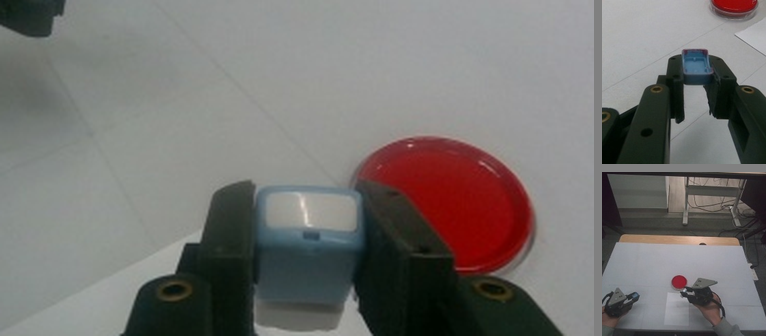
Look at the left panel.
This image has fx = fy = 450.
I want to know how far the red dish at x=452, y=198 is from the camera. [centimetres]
20.5 centimeters

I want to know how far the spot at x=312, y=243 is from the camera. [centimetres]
8.8 centimeters

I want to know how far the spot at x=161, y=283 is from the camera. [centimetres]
6.9 centimeters

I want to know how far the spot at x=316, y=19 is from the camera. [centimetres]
33.0 centimeters

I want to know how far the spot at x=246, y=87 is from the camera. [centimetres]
28.1 centimeters

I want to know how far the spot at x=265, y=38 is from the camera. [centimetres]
31.6 centimeters

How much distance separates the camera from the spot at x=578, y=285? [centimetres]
19.0 centimeters

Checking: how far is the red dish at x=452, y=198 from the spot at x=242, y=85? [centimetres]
14.5 centimeters

